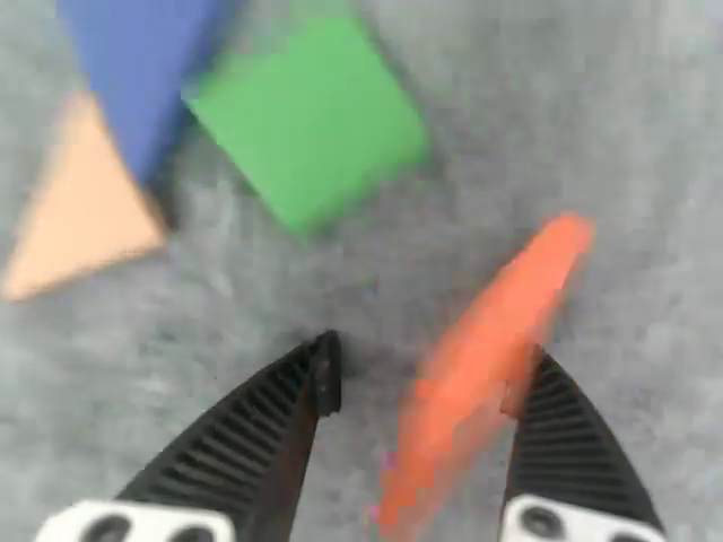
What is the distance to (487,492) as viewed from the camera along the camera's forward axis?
13.0cm

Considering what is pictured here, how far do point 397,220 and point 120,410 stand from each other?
0.080m

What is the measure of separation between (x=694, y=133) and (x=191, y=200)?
0.115 meters

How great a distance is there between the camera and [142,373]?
122 mm

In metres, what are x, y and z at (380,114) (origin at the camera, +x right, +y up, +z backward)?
(0.005, 0.031, -0.106)

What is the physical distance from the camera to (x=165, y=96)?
0.332ft

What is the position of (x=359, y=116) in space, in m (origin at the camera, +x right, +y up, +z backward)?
(0.001, 0.030, -0.106)

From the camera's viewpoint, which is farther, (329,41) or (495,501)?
(495,501)

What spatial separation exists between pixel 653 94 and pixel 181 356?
123 millimetres

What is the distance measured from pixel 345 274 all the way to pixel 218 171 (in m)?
0.036

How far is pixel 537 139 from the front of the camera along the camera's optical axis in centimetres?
11.6

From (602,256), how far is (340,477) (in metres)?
0.083

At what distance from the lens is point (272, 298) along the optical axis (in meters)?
0.120

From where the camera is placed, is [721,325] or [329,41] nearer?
[329,41]

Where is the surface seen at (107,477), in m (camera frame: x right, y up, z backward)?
(-0.060, -0.051, -0.125)

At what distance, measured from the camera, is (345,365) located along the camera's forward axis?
0.405ft

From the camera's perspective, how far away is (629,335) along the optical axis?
126 millimetres

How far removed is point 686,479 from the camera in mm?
135

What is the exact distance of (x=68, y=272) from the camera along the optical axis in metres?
0.106
